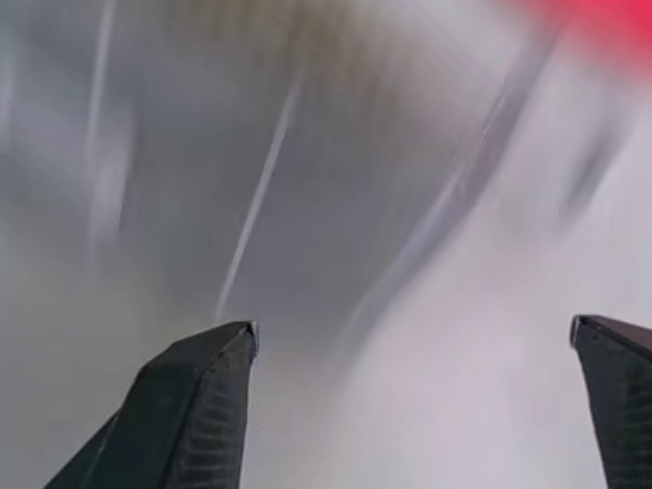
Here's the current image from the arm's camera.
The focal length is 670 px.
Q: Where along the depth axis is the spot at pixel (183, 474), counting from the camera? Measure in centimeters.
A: 6.6 centimeters
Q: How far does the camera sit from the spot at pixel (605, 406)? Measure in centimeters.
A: 8.6 centimeters
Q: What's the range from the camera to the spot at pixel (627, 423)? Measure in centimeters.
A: 7.8 centimeters
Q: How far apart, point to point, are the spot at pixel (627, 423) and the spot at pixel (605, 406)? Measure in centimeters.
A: 0.8 centimeters
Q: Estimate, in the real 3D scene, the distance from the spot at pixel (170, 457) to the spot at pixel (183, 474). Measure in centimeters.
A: 0.3 centimeters
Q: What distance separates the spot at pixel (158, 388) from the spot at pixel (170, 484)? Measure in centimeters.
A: 1.2 centimeters
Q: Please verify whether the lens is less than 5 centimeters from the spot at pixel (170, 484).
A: Nope
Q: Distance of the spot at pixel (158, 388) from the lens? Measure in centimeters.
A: 7.2 centimeters
